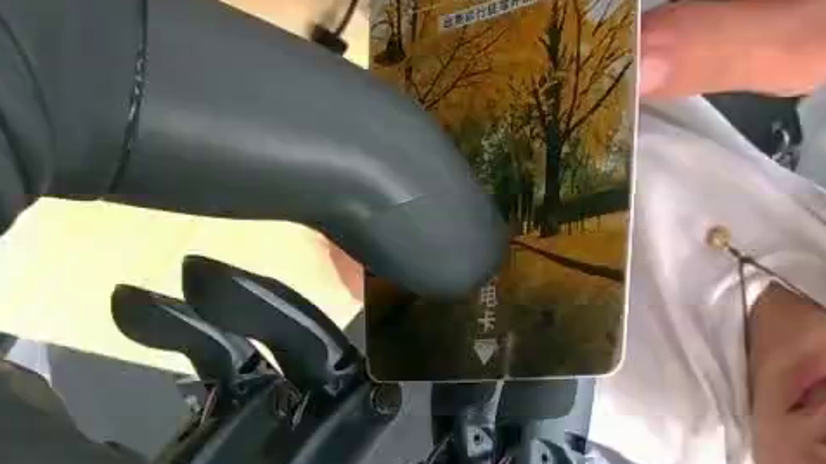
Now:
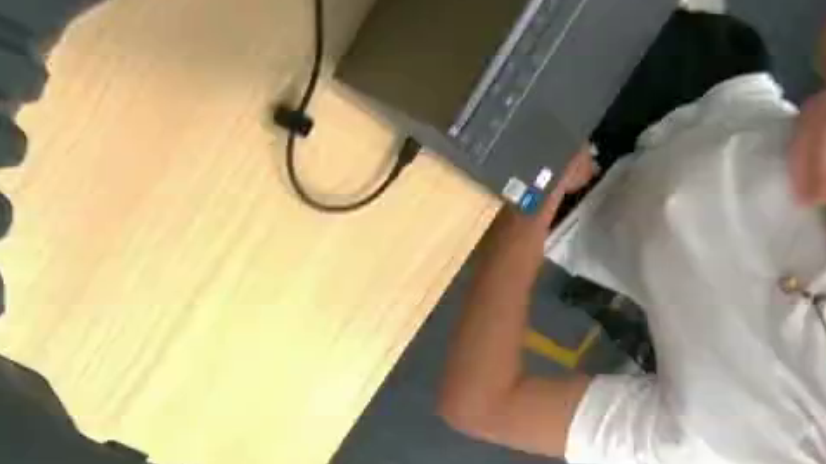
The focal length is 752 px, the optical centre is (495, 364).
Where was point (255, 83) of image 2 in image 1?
[297, 4]
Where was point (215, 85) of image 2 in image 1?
[263, 1]
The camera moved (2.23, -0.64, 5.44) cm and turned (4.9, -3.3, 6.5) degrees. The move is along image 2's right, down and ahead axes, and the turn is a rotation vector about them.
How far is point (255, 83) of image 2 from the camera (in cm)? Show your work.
Match in image 1: (297, 4)
Lens distortion: small
With the camera's turn undone = (297, 4) rotated by (-4.9, 3.3, -6.5) degrees = (315, 105)
Parallax in x = 315 - 255 = 60 px
Pixels from centre = 315 - 495 = -180 px
Depth = (focal length * move right - pixels from centre * move ahead) / parallax = (752 * 2.23 - (-180) * 5.44) / 60 = (1676.96 - (-979.2)) / 60 = 2656.16 / 60 = 44.3 cm
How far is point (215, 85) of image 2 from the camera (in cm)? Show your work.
Match in image 1: (263, 1)
Lens distortion: small
With the camera's turn undone = (263, 1) rotated by (-4.9, 3.3, -6.5) degrees = (283, 107)
Parallax in x = 283 - 215 = 68 px
Pixels from centre = 283 - 495 = -212 px
Depth = (focal length * move right - pixels from centre * move ahead) / parallax = (752 * 2.23 - (-212) * 5.44) / 68 = (1676.96 - (-1153.28)) / 68 = 2830.24 / 68 = 41.6 cm
